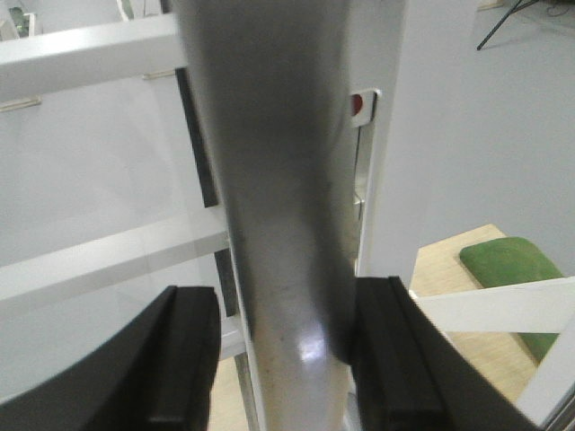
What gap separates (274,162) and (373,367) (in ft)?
0.141

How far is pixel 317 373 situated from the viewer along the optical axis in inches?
4.32

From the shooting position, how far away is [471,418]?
0.067m

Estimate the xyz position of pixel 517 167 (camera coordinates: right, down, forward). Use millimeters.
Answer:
(830, -93, 1534)

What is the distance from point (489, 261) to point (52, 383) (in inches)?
42.62

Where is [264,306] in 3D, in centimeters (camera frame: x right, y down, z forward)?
(-0.3, 2.5, 9.7)

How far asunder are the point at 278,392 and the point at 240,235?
56 mm

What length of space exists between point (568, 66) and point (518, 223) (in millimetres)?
1102

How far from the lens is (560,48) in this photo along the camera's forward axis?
7.167 feet

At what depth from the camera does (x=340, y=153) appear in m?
0.078

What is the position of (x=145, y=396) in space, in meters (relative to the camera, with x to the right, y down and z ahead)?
(-0.023, 0.036, 0.080)

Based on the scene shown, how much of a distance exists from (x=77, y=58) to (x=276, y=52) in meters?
0.145

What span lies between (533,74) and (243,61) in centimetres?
233.1

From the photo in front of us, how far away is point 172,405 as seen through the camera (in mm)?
77

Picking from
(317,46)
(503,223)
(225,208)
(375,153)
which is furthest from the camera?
(503,223)

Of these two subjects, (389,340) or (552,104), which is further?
(552,104)

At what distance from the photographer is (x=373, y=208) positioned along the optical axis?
24.5cm

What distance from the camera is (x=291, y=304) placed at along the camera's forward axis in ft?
0.313

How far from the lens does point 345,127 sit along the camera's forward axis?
78 millimetres

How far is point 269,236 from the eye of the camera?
84 mm

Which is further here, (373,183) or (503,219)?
(503,219)

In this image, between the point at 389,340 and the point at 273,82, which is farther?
the point at 389,340

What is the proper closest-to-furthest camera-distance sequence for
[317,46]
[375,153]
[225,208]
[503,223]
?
[317,46]
[225,208]
[375,153]
[503,223]
